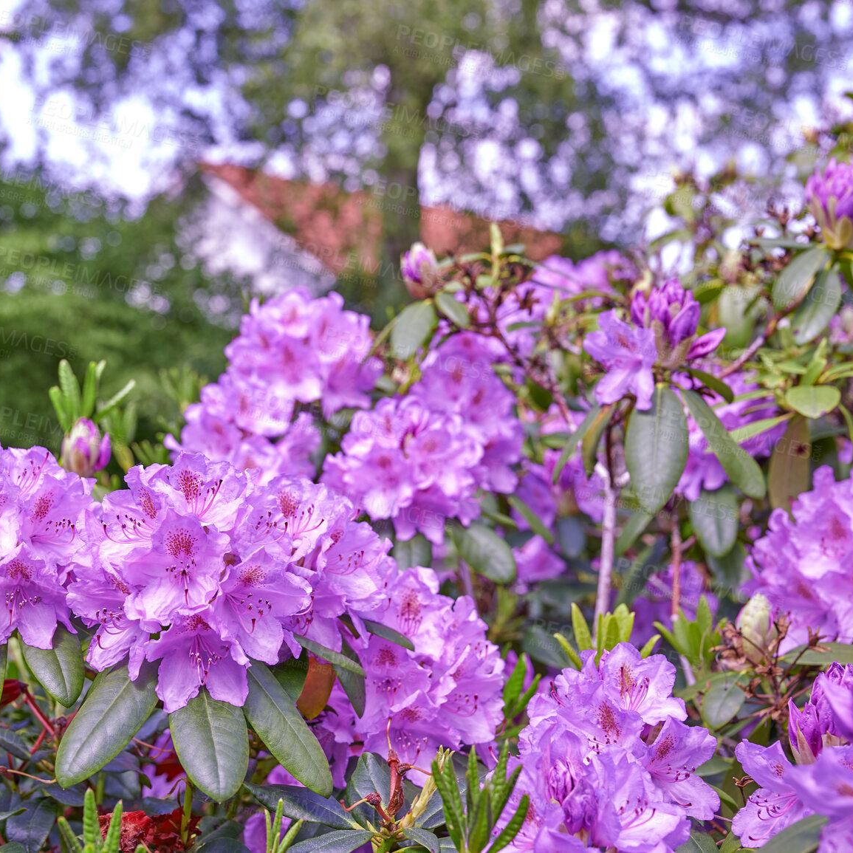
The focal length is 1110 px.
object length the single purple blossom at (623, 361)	3 inches
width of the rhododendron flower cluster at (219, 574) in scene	7 inches
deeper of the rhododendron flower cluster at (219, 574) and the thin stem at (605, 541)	the thin stem
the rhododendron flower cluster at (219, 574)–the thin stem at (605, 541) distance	15 inches
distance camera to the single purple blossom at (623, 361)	32 inches
